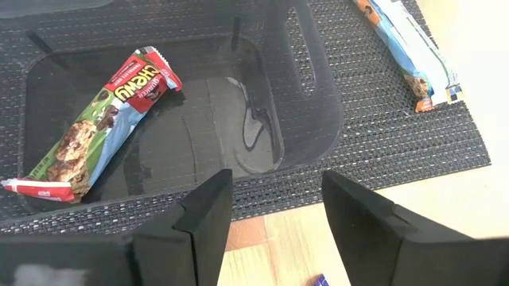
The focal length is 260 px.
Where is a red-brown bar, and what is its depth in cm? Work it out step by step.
Position in the image: (95, 119)
Edge pixels: (34, 196), (169, 65)
Span in pixels = √((169 - 34)² + (196 - 65)²) = 188 px
Actual span ≈ 11.6 cm
Depth = focal length × actual span / span in pixels = 260 × 11.6 / 188 = 16.0 cm
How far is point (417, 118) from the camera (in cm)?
21.4
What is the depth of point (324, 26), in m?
0.230
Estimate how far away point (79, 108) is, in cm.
18.4
